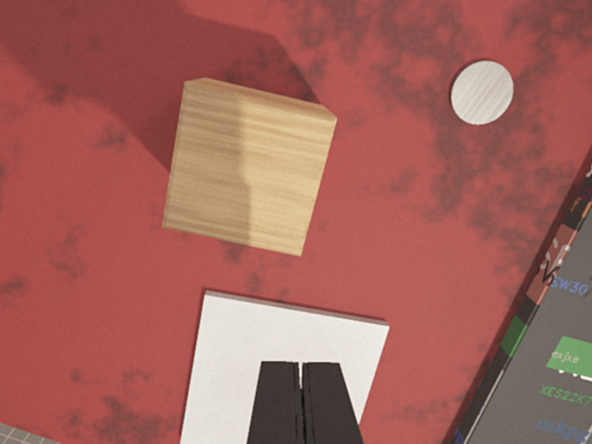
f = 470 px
Q1. Tell me how far it is between the coin near (481, 92) and the tile near (268, 337).
A1. 13.3 centimeters.

Q2. Is the camera closer to the coin near (481, 92) than to the tile near (268, 337)?
A2. Yes.

Q3. Which is further off, the cube near (246, 166) or pixel (481, 396)?
A3. Pixel (481, 396).

Q4. What's the camera depth reading for pixel (40, 266)?
A4. 19.7 centimeters.

Q5. I'm trying to tell which is farther from the camera, pixel (548, 3) or pixel (482, 348).
A5. Pixel (482, 348).

Q6. I'd like the distance from the camera to pixel (157, 443).
A6. 22.9 centimeters.

